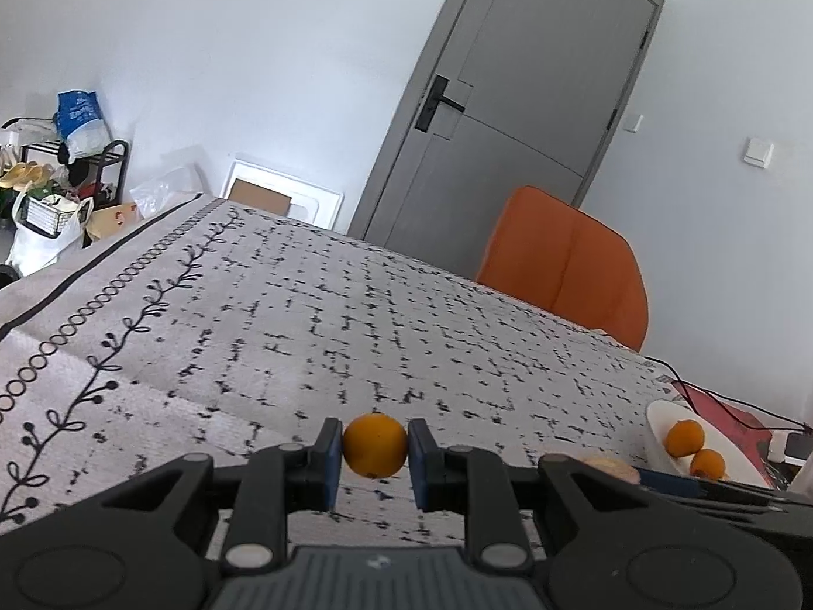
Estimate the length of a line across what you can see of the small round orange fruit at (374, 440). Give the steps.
Physical size ≈ 2.1 cm
Endpoints: (374, 413), (374, 478)
Size in pixels = 478 - 413 = 65 px
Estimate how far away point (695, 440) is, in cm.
31.6
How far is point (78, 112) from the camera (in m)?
1.222
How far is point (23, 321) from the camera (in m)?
0.182
